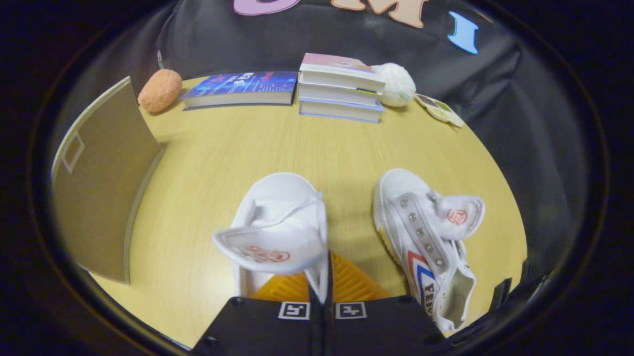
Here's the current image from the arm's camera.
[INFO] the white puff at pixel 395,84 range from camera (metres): 0.340
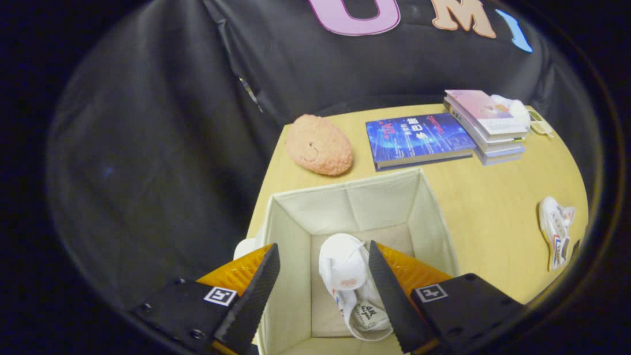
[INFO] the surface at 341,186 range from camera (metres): 0.211
